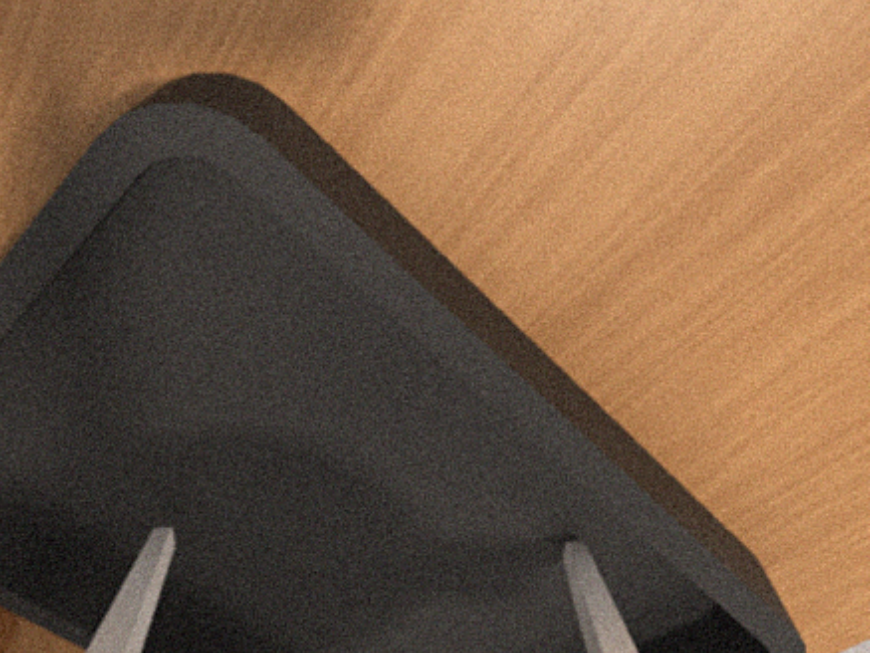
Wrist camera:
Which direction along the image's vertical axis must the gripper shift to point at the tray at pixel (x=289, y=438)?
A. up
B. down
A
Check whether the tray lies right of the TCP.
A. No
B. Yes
A
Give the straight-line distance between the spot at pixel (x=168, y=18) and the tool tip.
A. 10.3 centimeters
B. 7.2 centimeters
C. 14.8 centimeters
A
